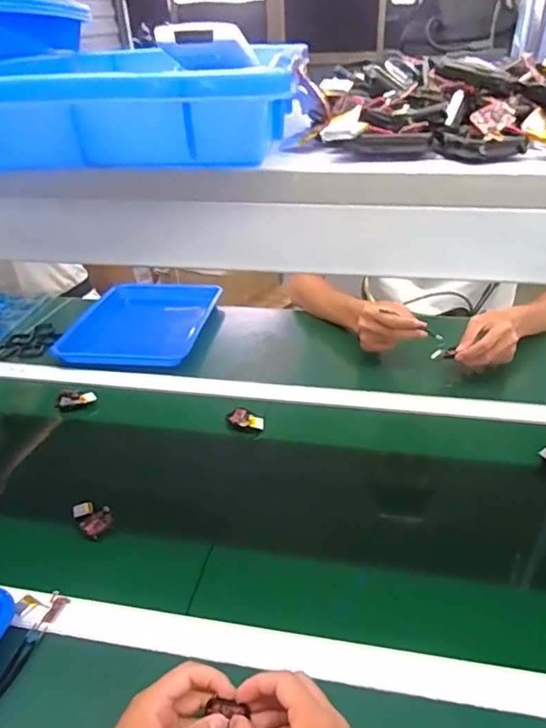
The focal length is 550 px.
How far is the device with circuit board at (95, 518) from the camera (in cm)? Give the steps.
Endpoints: (72, 518), (114, 518)
Physical size ≈ 5.0 cm
Size in pixels = 114 - 72 = 42 px
Distance = focal length * physical size / size in pixels = 550 * 5.0 / 42 = 65.5 cm
